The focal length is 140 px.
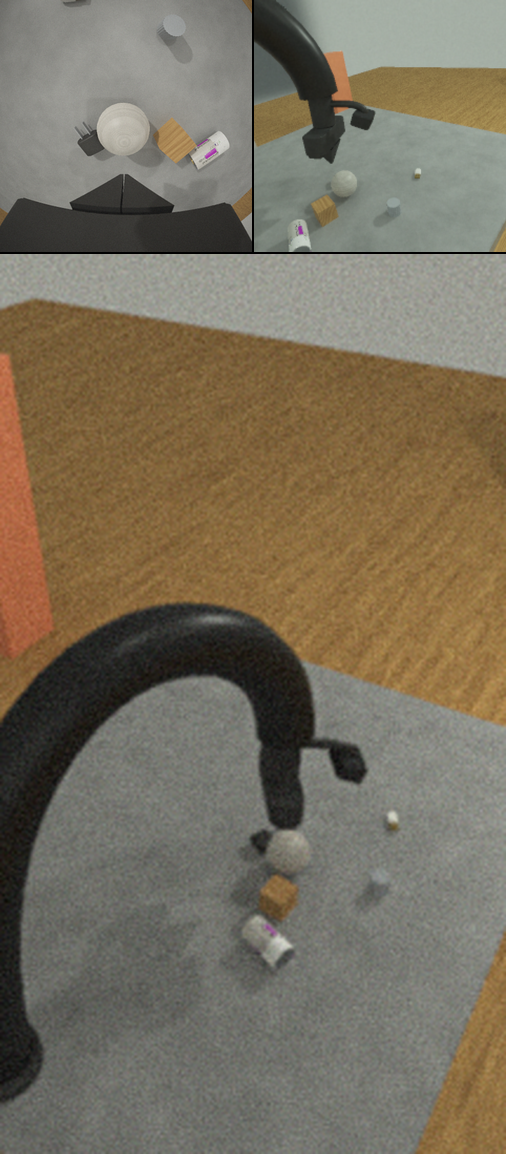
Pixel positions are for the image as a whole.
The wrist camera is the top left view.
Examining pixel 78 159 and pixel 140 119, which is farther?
pixel 78 159

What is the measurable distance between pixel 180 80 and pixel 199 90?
0.03 m

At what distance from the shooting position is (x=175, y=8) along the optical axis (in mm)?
121

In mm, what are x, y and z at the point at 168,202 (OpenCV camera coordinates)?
(22, 40, 63)

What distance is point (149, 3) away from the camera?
12.0 centimetres

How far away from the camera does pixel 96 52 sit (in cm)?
14.3

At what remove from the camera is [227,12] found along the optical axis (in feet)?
0.38

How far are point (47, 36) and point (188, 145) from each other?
219mm

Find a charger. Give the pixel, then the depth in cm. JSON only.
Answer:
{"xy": [89, 141], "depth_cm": 16.7}

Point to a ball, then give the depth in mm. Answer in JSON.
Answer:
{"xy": [123, 129], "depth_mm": 123}

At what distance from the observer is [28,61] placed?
13.8cm

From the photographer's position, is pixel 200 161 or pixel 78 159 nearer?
pixel 200 161

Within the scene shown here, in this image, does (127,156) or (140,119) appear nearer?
(140,119)

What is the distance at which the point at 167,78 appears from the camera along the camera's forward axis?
0.522ft

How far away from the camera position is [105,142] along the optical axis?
0.13m

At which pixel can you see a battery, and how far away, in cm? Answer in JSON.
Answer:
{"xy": [209, 150], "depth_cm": 17.3}

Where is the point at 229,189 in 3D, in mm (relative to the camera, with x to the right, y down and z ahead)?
(270, 169, 271)

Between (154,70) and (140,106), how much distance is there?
0.05 metres

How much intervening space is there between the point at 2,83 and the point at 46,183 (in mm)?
189

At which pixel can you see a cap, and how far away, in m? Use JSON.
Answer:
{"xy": [171, 27], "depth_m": 0.113}

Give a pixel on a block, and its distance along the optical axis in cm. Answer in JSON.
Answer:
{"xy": [174, 140], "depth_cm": 15.3}

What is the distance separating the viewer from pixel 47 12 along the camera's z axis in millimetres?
115
